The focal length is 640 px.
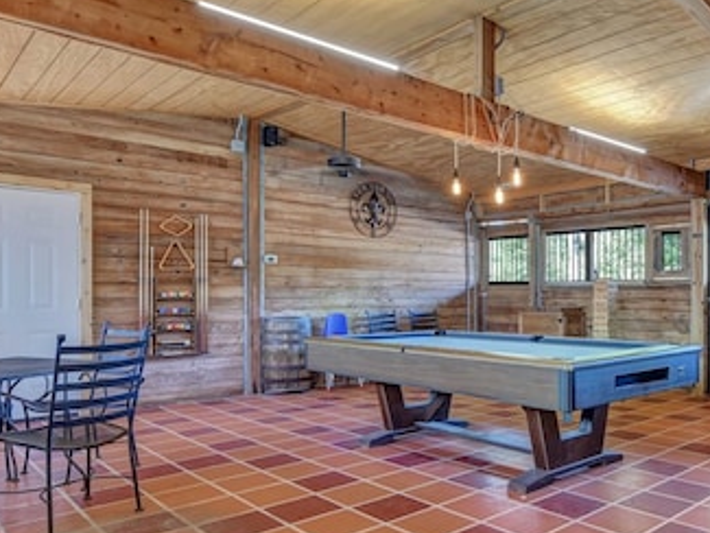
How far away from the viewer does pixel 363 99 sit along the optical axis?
390 centimetres

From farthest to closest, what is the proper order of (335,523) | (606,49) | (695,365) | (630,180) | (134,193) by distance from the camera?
(134,193) > (630,180) > (606,49) > (695,365) > (335,523)

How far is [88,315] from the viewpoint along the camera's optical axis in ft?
22.0

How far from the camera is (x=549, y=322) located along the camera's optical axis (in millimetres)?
7734

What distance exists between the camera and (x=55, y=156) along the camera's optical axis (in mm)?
6667

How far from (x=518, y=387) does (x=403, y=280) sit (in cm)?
559

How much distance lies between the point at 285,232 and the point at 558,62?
4106 millimetres

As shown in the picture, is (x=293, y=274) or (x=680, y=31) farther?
(x=293, y=274)

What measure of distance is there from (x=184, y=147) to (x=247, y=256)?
1.35 metres

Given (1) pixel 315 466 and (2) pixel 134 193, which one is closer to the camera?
(1) pixel 315 466

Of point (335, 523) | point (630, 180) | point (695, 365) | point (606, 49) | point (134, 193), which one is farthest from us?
point (134, 193)

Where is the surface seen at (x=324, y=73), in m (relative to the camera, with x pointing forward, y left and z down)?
(3.76, 0.14, -1.10)

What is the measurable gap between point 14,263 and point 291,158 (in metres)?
3.09

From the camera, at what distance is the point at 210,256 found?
7.50m

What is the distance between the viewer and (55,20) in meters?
3.06

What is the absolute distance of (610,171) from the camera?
563cm

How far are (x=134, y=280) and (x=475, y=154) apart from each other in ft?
13.5

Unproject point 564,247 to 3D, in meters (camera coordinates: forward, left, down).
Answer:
(8.70, -3.00, -0.27)

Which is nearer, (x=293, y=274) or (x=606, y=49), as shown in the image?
(x=606, y=49)

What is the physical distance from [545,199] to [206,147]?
14.7ft

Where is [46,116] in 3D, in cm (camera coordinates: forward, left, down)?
(665, 278, -138)

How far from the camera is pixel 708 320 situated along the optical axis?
22.1 feet

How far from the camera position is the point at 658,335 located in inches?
288
